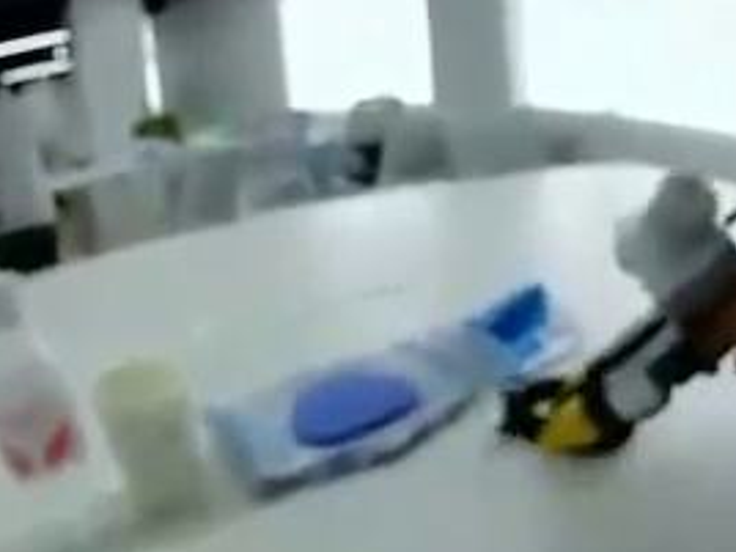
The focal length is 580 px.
- how far away is point [97, 487] from the camera in this shot
- 1.2 feet.
- Estimate how far point [292, 215] lies from the bottle located at [23, 402] in the physical scene.
- 3.3 feet.
- what is distance of point [366, 17] to the camera
- 12.8 feet.
- Which one is farther, camera-wise: point [514, 534] or point [108, 26]?
- Point [108, 26].
- Which is farther out, the bottle located at [23, 402] or point [262, 207]?
- Point [262, 207].
- Any idea how far point [366, 17] is from point [262, 207]?
- 6.5 feet.
- I'd like to know which is nearer the camera: point [317, 1] or point [292, 215].
- Point [292, 215].
